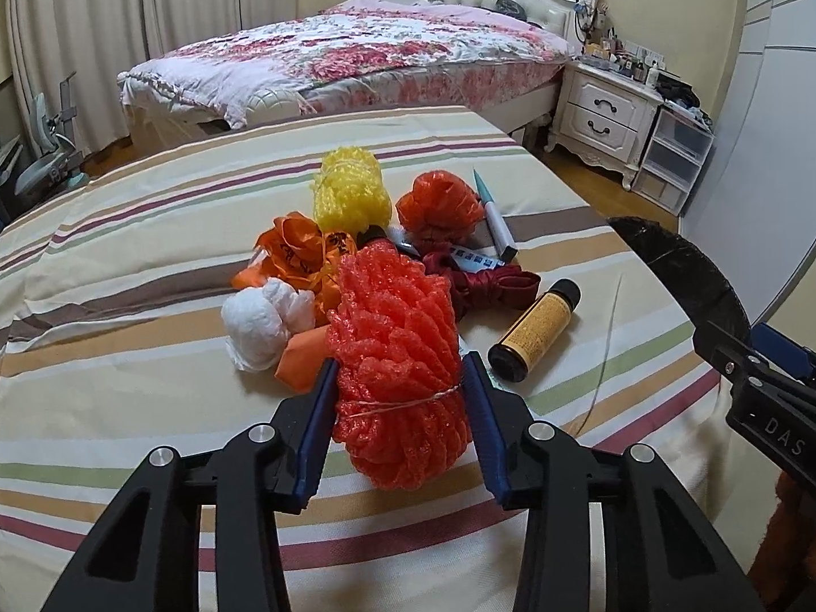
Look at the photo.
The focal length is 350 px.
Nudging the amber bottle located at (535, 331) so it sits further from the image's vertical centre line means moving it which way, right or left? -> right
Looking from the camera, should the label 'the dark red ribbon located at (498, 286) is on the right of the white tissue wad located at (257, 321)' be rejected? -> no
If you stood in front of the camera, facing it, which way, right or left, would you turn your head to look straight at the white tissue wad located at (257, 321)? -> right
